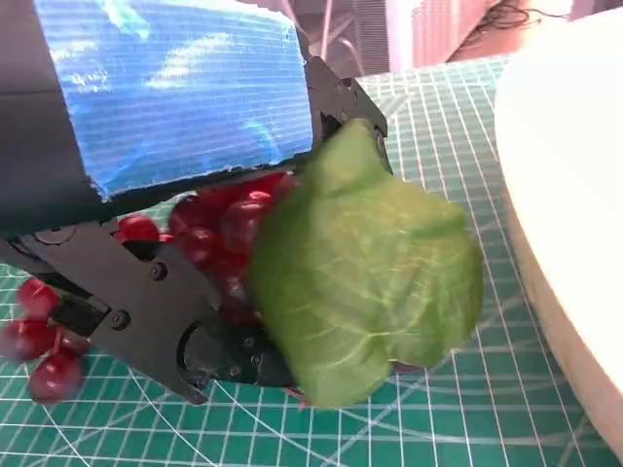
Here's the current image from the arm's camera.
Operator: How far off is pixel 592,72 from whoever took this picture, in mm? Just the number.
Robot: 169
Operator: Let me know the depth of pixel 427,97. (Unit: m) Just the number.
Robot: 0.274
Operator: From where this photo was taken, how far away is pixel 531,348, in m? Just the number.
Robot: 0.132
